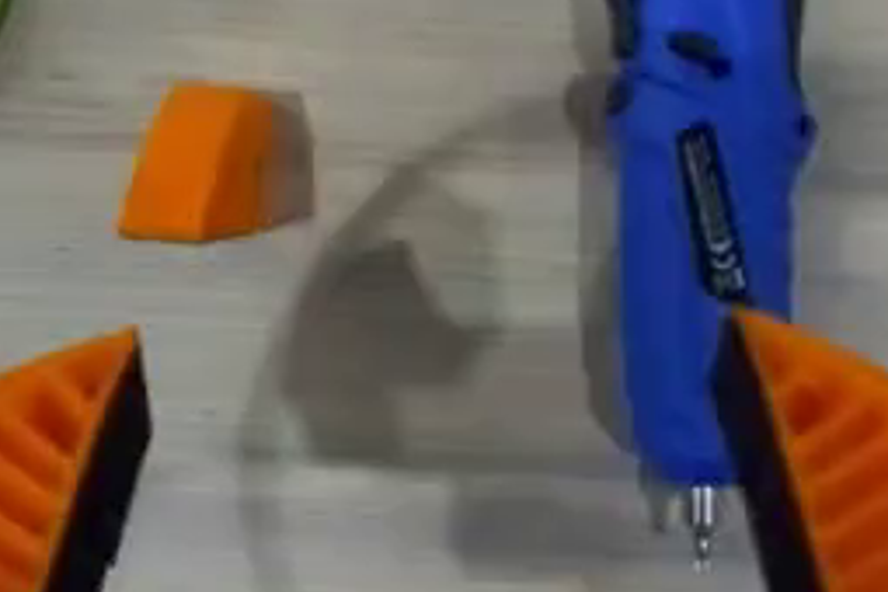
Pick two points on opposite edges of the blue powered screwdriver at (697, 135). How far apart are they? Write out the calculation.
True size ≈ 5.2 cm
Edges: (613, 140), (812, 129)
Size in the image = sqrt((812 - 613)^2 + (140 - 129)^2) = 199 px
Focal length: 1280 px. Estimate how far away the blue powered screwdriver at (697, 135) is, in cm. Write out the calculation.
Distance from the camera = focal length * true size / size in the image = 1280 * 5.2 / 199 = 33.4 cm
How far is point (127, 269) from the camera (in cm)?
38.0
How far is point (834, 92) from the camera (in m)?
0.363
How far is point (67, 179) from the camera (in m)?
0.379
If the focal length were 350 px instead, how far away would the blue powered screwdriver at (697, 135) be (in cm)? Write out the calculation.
Distance from the camera = focal length * true size / size in the image = 350 * 5.2 / 199 = 9.1 cm
